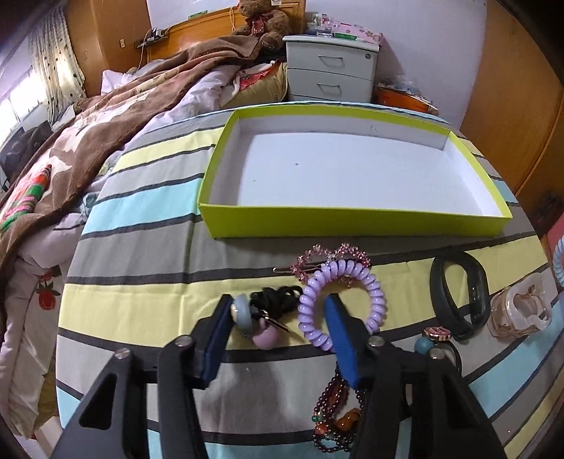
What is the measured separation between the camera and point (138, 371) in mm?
60

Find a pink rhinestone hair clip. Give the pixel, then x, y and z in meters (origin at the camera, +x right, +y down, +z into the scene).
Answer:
(331, 256), at (0.032, 0.008, 0.127)

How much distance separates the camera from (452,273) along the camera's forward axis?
0.13 metres

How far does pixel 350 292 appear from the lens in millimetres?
126

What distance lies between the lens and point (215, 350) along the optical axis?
0.08 m

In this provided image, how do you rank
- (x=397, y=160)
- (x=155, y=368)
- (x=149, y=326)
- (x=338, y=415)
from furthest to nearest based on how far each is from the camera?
1. (x=397, y=160)
2. (x=149, y=326)
3. (x=338, y=415)
4. (x=155, y=368)

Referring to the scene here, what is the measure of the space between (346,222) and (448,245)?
0.325 feet

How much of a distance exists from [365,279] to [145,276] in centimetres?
14.9

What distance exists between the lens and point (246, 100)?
0.67 meters

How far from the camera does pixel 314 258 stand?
12.9 centimetres

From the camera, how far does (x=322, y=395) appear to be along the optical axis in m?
0.09

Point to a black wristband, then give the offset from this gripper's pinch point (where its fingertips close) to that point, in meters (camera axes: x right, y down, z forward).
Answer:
(462, 297), offset (0.137, 0.006, -0.015)

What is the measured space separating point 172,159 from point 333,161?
0.17 metres

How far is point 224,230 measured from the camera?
14.0 centimetres

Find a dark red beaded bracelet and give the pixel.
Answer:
(335,417)

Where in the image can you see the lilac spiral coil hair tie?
(367, 293)

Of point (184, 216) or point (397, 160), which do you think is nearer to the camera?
point (184, 216)

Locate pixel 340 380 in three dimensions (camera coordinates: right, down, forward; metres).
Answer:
(0.032, 0.072, 0.094)

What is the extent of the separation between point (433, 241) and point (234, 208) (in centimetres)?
15.1

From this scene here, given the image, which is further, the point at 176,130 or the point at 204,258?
the point at 176,130

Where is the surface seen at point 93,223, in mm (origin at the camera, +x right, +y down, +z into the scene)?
(-199, -21, 170)
